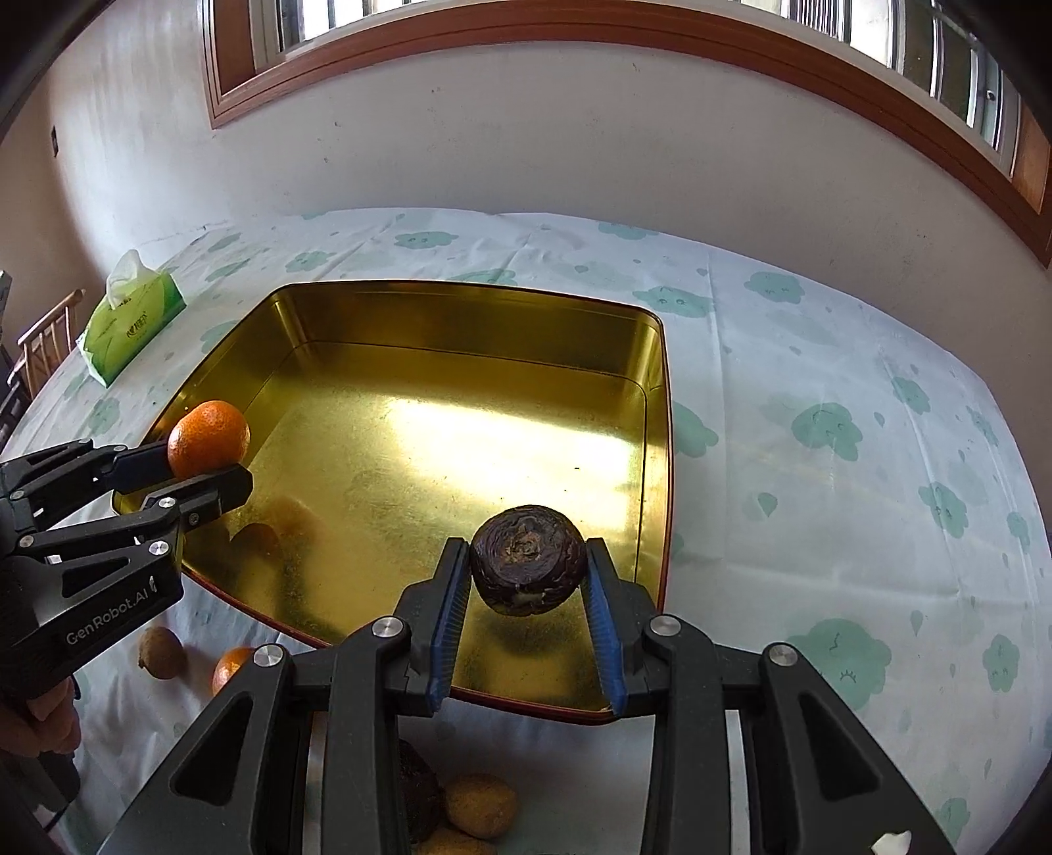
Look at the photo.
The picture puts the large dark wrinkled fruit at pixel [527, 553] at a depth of 109 mm.
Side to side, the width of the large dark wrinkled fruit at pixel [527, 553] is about 32 mm.
